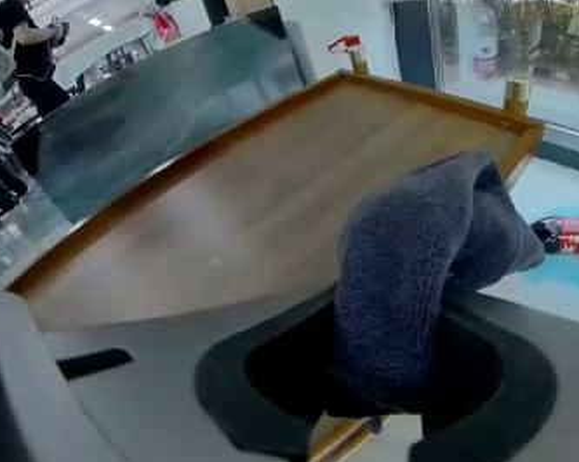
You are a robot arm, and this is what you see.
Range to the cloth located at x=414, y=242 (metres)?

About 0.078 metres from the camera.

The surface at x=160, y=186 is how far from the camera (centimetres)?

It's 32.0 centimetres away.

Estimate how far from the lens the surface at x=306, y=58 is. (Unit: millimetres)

It's 448 millimetres away.

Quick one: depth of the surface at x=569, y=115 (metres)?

I'd estimate 0.346 metres.

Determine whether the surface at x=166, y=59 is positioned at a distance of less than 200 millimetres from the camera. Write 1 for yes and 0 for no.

0

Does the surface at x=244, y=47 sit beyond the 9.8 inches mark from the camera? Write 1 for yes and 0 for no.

1

